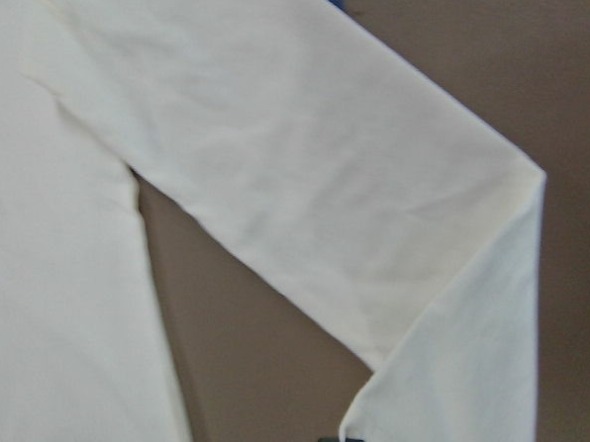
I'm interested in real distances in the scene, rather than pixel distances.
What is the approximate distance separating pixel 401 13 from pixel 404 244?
0.114 m

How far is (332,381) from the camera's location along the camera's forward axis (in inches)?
9.73

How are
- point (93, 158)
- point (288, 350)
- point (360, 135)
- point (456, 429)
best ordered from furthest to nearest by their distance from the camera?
point (93, 158) → point (288, 350) → point (360, 135) → point (456, 429)

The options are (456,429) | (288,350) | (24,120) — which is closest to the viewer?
(456,429)

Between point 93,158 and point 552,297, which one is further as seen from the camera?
point 93,158

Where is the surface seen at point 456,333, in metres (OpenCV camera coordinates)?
(0.067, 0.047, 0.190)

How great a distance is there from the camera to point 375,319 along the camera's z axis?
234 millimetres

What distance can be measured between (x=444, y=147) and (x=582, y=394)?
12.6 centimetres

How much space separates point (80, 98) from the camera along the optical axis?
0.299 meters

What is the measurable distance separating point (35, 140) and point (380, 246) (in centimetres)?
25.1

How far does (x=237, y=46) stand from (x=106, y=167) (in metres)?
0.115

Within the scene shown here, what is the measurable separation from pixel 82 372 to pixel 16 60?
0.728ft

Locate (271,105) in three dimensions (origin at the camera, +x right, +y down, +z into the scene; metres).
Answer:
(-0.013, -0.064, 0.252)

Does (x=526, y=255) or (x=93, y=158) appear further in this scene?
(x=93, y=158)

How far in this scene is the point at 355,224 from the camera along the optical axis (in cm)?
23.6

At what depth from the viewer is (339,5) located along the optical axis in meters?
0.234

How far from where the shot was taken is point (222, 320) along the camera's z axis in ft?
0.894

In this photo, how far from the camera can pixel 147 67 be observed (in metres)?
0.283

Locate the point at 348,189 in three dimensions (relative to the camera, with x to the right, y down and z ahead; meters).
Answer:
(0.028, -0.016, 0.236)

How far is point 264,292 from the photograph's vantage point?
260mm

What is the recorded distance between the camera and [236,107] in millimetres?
260

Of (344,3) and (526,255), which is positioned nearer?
(526,255)

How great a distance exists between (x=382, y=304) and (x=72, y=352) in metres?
0.220
